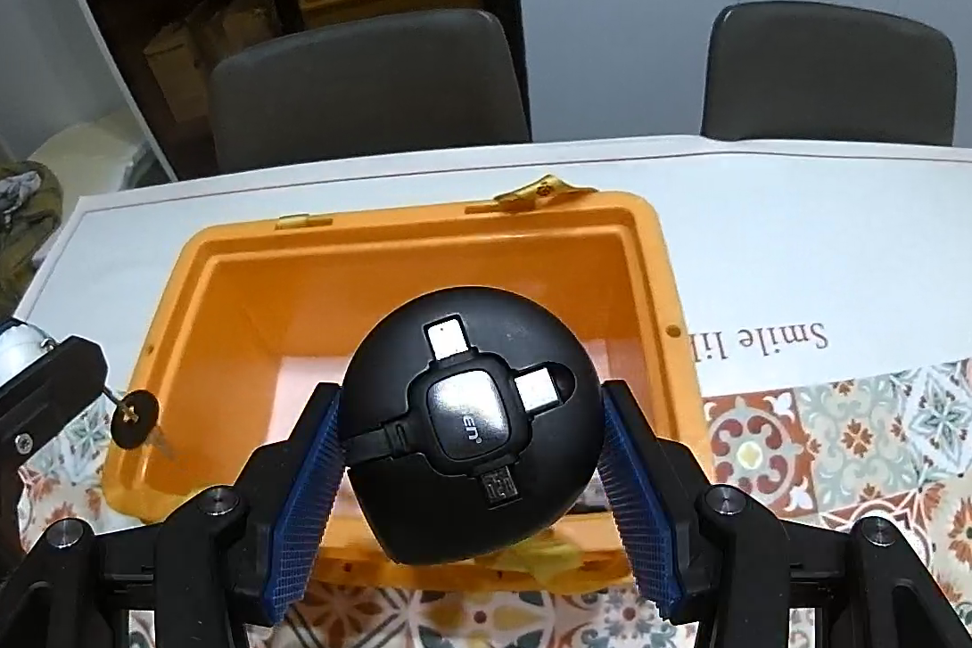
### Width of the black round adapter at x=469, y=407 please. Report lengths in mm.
51 mm

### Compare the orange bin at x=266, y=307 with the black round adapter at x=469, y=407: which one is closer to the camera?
The black round adapter

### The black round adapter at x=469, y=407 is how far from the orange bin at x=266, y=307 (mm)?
309 mm

